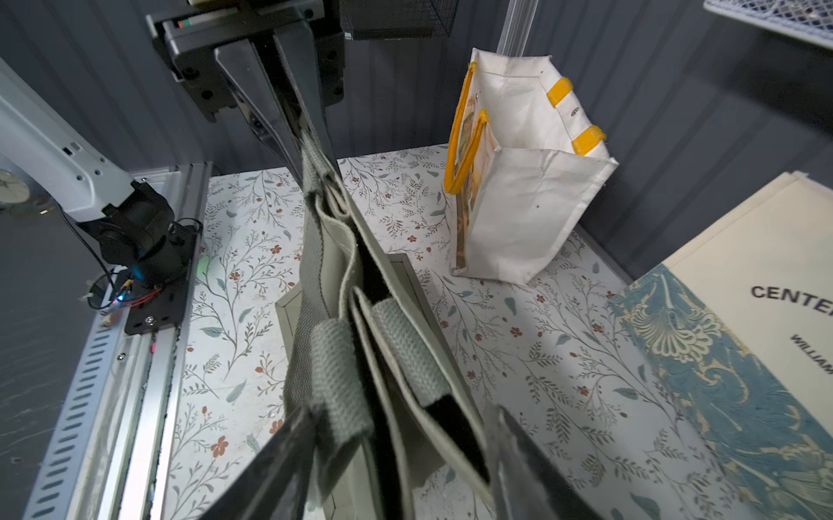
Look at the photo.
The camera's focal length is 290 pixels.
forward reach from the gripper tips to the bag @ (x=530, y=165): 302 millimetres
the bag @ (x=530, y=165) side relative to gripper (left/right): right
